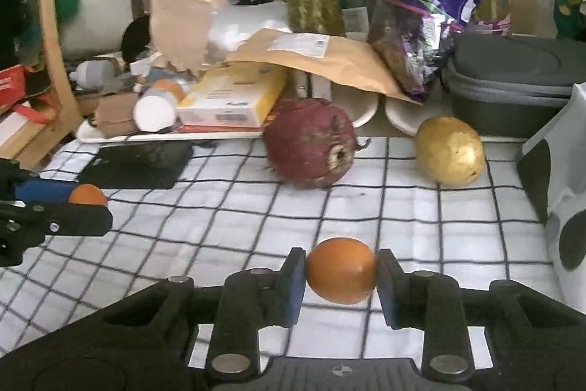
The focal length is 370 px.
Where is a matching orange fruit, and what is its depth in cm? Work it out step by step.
Location: (341, 270)
Edge pixels: (340, 237), (340, 304)
Size in the image = 304 − 237 = 67 px
Real size ≈ 2.4 cm
Distance = focal length × real size / size in the image = 370 × 2.4 / 67 = 13.3 cm
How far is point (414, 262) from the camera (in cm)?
24.9
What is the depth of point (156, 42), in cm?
40.0
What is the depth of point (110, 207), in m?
0.328
